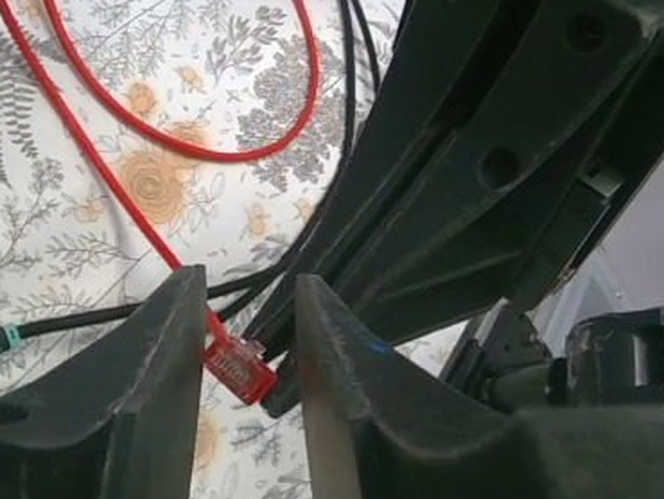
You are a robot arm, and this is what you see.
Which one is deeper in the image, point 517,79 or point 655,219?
Point 655,219
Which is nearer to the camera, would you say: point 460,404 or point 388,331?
Point 460,404
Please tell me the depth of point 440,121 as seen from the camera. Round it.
7 inches
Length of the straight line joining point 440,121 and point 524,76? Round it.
1 inch
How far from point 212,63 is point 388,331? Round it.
12 inches
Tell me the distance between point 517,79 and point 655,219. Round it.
26 inches
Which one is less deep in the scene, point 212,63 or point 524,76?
Point 524,76
